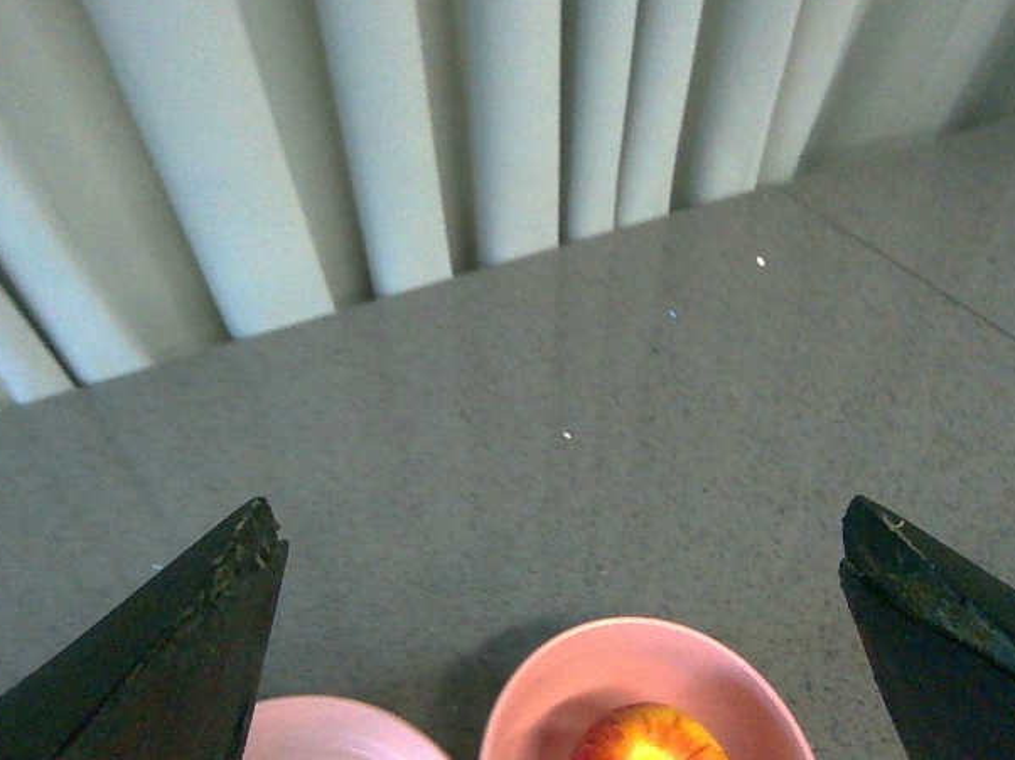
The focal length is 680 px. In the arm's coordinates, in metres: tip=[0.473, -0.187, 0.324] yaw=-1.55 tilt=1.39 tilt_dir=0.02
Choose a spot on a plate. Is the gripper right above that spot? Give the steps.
Plate: at (327, 728)
Where the gripper would land: below the picture
Error right in the picture ≈ -0.086 m
Error up in the picture ≈ 0.061 m
Picture right, in the arm's axes = (cos(yaw), sin(yaw)) = (cos(-1.55), sin(-1.55)) = (0.021, -1.000)
Picture up, in the arm's axes = (-sin(yaw), cos(yaw)) = (1.000, 0.021)
Move = error right × picture right + error up × picture up = -0.086 × (0.021, -1.000) + 0.061 × (1.000, 0.021) = (0.059, 0.087) m
Target = tip + move = (0.473, -0.187) + (0.059, 0.087) = (0.532, -0.100) m
Distance to move = √(0.059² + 0.087²) = 0.105 m
Lined up (within 0.02 m)? 0.105 ≥ 0.02, so no
